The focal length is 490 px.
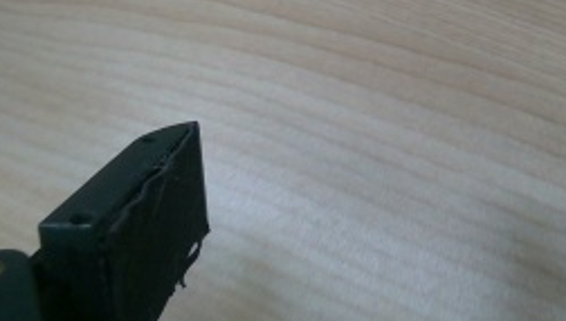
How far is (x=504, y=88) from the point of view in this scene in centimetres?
12.9

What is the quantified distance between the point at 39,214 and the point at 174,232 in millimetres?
70

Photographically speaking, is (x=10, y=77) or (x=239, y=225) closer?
(x=239, y=225)

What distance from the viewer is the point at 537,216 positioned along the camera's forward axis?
0.377 feet

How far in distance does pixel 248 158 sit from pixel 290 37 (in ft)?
0.134

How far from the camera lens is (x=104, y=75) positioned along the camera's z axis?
15.4 cm

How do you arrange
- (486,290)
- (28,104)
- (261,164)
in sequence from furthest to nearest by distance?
(28,104)
(261,164)
(486,290)

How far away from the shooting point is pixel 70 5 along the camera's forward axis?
6.58 inches

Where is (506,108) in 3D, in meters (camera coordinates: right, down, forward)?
(0.062, -0.014, 0.127)

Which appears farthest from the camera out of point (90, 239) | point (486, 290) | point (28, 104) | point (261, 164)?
point (28, 104)

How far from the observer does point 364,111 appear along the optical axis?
13.4 centimetres

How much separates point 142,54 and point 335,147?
0.068 metres

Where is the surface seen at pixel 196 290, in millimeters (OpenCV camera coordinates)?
(-20, 31, 124)

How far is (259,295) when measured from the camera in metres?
0.121

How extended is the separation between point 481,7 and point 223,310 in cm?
11.2

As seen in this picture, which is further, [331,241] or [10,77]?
[10,77]

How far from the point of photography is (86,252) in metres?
0.066

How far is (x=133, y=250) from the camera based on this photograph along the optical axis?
0.073m

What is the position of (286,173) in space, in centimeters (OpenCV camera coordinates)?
(0.1, 0.3, 13.1)

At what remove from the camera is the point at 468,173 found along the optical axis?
0.401ft

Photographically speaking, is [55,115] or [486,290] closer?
[486,290]

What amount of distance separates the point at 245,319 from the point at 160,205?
0.163ft

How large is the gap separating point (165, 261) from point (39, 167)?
0.259 feet
